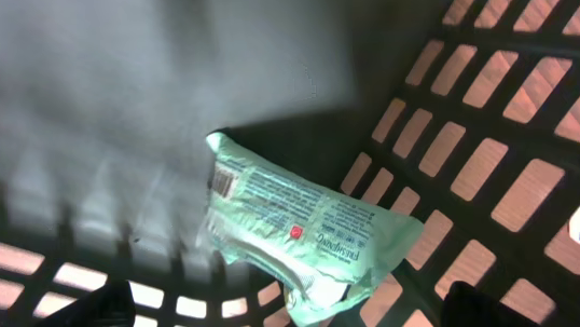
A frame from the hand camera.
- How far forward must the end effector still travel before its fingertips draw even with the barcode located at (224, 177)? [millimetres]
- It's 99 millimetres.
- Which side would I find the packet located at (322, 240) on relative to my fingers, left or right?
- Should be right.
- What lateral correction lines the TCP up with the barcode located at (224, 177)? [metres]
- It's 0.032 metres to the left.
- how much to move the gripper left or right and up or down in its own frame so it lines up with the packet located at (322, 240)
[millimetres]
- Go 19 millimetres to the right and 30 millimetres down.
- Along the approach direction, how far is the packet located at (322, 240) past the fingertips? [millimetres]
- Roughly 68 millimetres.
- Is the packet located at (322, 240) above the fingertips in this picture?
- Yes.
